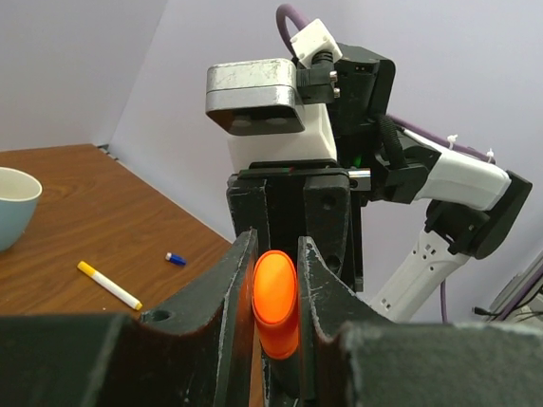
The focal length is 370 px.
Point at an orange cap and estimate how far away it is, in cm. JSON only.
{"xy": [274, 288], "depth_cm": 11.9}
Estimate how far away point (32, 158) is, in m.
0.765
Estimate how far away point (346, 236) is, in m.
0.189
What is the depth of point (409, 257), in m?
0.543
